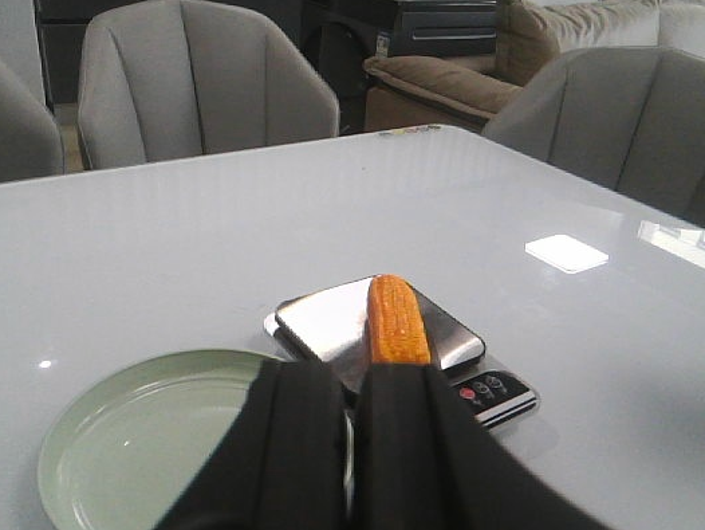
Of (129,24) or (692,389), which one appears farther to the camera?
(129,24)

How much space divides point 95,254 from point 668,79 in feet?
3.266

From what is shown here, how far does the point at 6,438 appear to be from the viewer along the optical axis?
1.503 ft

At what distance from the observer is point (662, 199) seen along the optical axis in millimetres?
1192

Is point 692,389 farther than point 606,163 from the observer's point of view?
No

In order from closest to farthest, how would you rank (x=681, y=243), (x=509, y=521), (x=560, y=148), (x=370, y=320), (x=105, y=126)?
(x=509, y=521), (x=370, y=320), (x=681, y=243), (x=105, y=126), (x=560, y=148)

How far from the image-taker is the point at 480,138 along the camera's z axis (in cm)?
115.0

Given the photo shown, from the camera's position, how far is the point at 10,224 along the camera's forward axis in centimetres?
73.4

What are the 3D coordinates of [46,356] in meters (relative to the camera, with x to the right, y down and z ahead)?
(-0.250, 0.074, 0.541)

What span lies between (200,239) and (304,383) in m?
0.657

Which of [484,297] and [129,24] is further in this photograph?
[129,24]

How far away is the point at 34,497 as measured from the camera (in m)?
0.416

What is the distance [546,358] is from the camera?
23.45 inches

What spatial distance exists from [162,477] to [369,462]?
380 millimetres

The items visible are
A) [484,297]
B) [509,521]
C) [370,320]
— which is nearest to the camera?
[509,521]

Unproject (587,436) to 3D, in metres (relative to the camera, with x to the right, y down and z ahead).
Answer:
(0.182, 0.132, 0.513)

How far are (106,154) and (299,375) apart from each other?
1.076 m

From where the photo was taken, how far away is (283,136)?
1.285m

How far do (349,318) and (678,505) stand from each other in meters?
0.275

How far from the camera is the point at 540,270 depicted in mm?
742

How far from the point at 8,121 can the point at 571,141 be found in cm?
95.8

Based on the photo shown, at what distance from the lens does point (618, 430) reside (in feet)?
1.711

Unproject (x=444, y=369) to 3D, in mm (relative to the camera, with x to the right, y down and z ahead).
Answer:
(71, 81, 510)
